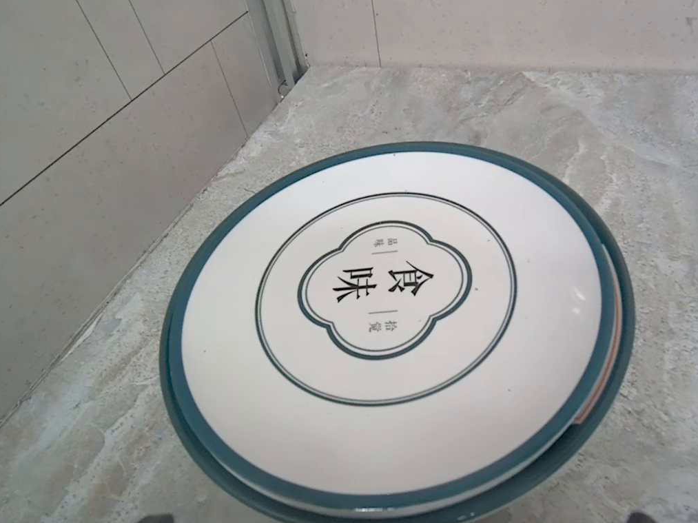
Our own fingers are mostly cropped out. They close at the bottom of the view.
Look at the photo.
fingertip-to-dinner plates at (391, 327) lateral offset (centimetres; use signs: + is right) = -0.5
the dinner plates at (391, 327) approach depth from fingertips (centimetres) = 8.9
